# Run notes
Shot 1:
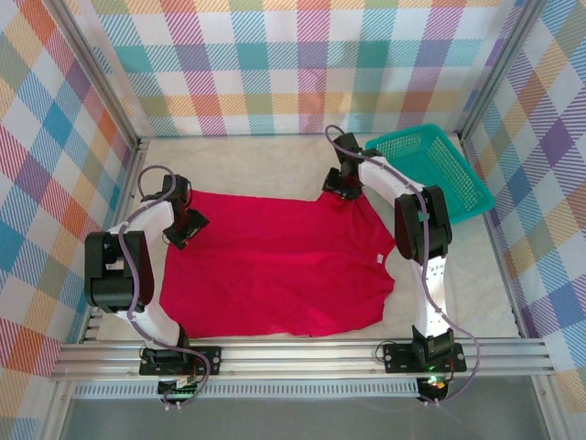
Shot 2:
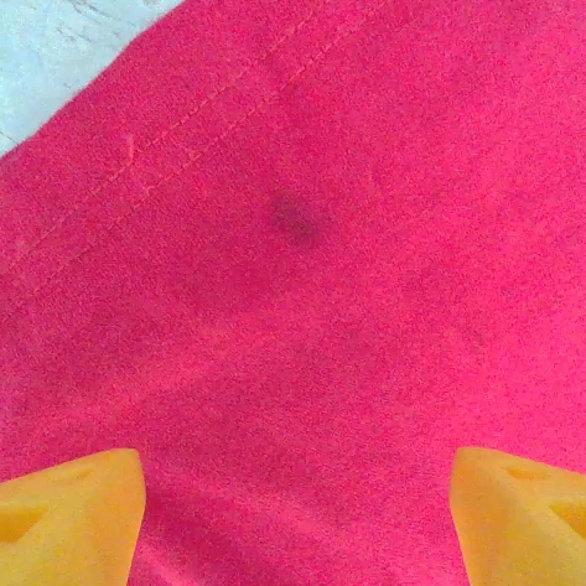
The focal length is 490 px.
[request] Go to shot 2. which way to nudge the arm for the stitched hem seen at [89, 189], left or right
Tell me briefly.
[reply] I'm going with left.
